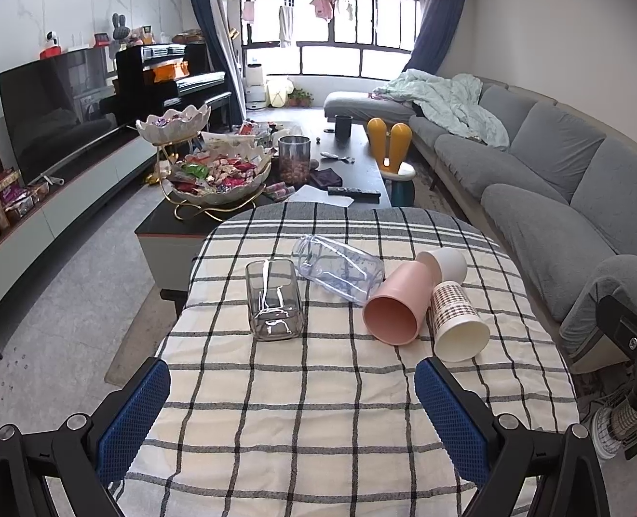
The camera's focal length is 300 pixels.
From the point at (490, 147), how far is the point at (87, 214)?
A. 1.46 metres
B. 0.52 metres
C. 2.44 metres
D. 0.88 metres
C.
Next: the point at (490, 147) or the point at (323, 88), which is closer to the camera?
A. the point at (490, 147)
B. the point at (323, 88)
A.
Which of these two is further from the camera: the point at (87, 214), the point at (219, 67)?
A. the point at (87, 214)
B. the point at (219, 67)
B.
